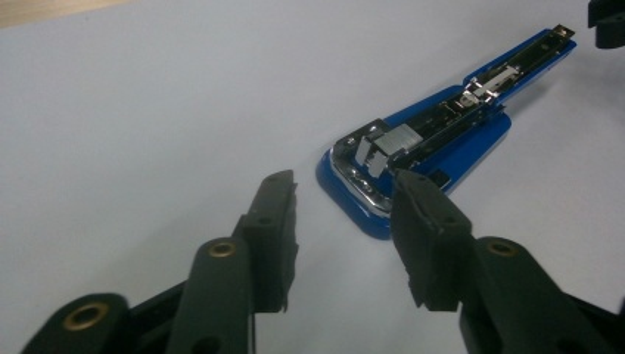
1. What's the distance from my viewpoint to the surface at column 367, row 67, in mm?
Around 241 millimeters.
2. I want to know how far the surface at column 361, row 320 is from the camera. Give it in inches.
The depth is 5.2 inches.
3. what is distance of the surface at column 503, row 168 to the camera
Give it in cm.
The surface at column 503, row 168 sits about 19.6 centimeters away.
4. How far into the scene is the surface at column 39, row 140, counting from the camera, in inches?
6.5 inches from the camera.
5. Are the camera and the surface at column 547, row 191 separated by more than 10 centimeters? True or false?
True
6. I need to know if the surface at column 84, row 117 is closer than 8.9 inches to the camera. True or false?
True
